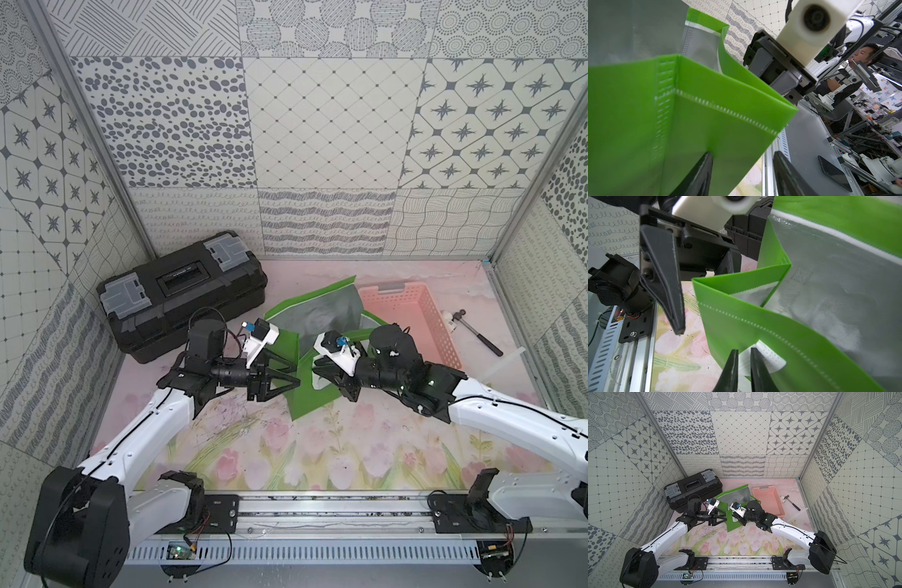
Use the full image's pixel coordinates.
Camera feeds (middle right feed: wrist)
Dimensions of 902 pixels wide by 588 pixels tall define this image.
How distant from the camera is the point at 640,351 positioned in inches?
10.96

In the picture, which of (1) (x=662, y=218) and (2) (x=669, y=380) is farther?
(2) (x=669, y=380)

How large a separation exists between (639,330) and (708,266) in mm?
303

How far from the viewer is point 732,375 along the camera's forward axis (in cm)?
6.7

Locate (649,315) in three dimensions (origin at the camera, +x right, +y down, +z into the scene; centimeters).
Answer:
(-27.8, 6.6, 32.4)

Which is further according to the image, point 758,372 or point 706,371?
point 706,371

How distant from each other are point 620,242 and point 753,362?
695 millimetres

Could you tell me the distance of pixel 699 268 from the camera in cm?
15.3

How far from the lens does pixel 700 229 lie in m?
0.12

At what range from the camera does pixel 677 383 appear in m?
0.24

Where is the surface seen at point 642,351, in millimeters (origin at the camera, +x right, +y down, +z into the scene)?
(-258, 142, 279)

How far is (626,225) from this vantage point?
17.04 inches

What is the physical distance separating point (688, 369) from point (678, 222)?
28.7cm

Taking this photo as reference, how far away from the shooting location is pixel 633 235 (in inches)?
18.14

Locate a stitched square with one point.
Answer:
(801, 275)

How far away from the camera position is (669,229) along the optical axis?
0.11 m

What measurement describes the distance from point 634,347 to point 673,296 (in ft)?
1.09

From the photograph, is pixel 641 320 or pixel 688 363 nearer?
pixel 688 363
